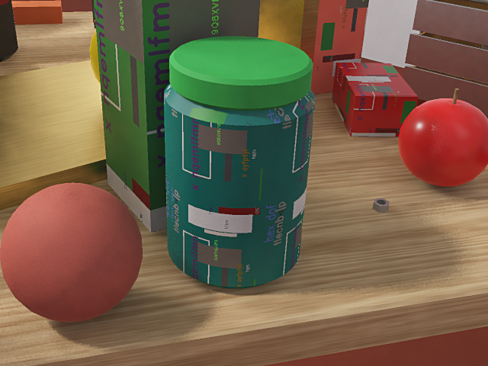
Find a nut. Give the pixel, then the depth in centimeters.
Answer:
[380,205], 40.7 centimeters

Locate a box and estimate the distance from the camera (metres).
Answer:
(372, 98), 0.493 metres

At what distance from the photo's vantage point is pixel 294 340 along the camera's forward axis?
322 mm

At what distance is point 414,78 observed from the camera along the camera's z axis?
220.7 centimetres

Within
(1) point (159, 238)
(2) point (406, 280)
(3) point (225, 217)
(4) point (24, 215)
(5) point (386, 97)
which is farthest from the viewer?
(5) point (386, 97)

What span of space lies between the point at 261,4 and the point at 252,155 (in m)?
0.264

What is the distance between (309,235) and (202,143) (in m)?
0.121

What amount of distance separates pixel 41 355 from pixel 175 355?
63 mm

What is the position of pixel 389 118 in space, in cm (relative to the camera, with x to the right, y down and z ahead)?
(11.8, -5.2, 50.3)

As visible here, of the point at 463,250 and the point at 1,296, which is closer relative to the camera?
the point at 1,296

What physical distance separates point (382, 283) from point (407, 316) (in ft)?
0.072

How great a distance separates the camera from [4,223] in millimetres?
380

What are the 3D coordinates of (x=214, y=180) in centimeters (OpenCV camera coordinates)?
(-1.4, -0.1, 29.7)

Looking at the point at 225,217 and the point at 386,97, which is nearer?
the point at 225,217

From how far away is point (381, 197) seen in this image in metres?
0.426

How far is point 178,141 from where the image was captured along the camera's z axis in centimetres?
29.9

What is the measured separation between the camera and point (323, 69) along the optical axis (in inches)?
22.79

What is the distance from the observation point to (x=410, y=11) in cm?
278.9

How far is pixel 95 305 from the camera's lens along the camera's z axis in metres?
0.283
